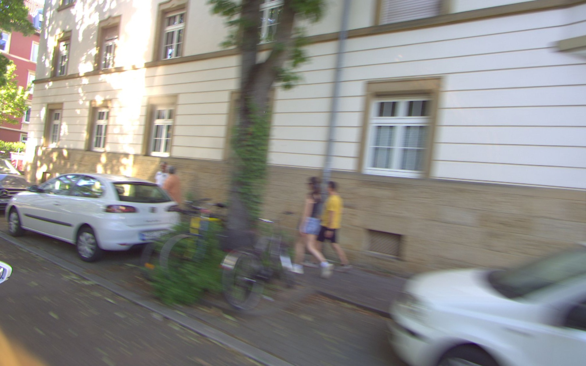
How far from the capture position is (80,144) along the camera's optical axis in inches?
493

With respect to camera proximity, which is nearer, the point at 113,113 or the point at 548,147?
the point at 548,147

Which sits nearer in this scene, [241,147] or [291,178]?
[241,147]

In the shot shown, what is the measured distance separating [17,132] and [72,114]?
28.2 metres

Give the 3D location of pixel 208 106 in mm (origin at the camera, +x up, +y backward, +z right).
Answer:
(2452, -9023, -2568)

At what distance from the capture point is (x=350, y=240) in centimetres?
657

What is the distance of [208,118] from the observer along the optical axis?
8.97m

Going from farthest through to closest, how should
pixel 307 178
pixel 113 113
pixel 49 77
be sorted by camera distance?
1. pixel 49 77
2. pixel 113 113
3. pixel 307 178

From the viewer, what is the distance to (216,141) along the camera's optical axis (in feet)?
28.8

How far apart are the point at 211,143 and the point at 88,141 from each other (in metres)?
6.95

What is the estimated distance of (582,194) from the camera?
4790 mm

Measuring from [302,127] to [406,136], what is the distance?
2.41 metres

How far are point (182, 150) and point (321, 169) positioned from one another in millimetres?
4826

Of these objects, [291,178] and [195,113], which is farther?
[195,113]

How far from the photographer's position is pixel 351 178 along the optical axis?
6.64 m

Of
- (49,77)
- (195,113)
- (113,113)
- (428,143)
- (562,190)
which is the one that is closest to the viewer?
(562,190)

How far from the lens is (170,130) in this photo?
33.1 feet

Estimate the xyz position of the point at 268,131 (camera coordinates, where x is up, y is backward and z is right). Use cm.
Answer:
(88, -459, -39)

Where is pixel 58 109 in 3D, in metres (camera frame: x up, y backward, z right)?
(3.58, -13.70, -10.74)

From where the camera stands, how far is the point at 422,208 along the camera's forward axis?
589 centimetres

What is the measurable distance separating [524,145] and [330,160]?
11.7ft

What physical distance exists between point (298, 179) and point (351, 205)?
1471 mm

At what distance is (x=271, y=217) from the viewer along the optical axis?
7.61 metres
